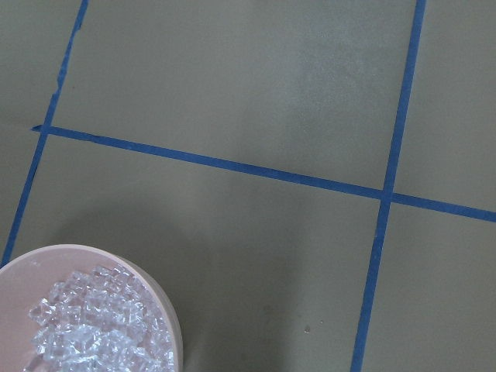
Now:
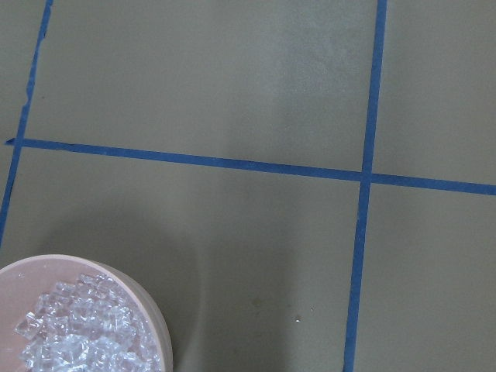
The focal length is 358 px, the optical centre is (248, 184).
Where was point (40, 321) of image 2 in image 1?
[53, 308]
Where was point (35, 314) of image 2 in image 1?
[48, 301]
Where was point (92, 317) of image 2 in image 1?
[105, 309]
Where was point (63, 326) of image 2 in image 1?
[76, 316]
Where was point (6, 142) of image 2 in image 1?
[33, 128]
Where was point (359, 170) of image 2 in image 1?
[381, 188]
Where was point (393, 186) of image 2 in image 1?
[413, 207]
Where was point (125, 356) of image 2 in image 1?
[135, 350]
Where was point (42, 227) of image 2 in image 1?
[61, 215]
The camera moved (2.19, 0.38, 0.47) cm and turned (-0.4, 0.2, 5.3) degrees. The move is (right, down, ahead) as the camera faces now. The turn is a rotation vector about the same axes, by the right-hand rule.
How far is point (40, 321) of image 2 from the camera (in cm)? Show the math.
In image 1: (53, 308)
Lens distortion: small
Corrected for the turn = (53, 308) rotated by (0.4, -0.2, -5.3) degrees = (64, 323)
Shift in x = 64 − 40 = 24 px
Pixels from centre = 64 − 248 = -184 px
Depth = (focal length × move right − pixels from centre × move ahead) / shift = (358 × 2.19 − (-184) × 0.47) / 24 = (784.02 − (-86.48)) / 24 = 870.5 / 24 = 36.3 cm
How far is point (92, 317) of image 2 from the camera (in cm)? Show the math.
In image 1: (105, 309)
Lens distortion: small
Corrected for the turn = (105, 309) rotated by (0.4, -0.2, -5.3) degrees = (116, 319)
Shift in x = 116 − 92 = 24 px
Pixels from centre = 116 − 248 = -132 px
Depth = (focal length × move right − pixels from centre × move ahead) / shift = (358 × 2.19 − (-132) × 0.47) / 24 = (784.02 − (-62.04)) / 24 = 846.06 / 24 = 35.3 cm
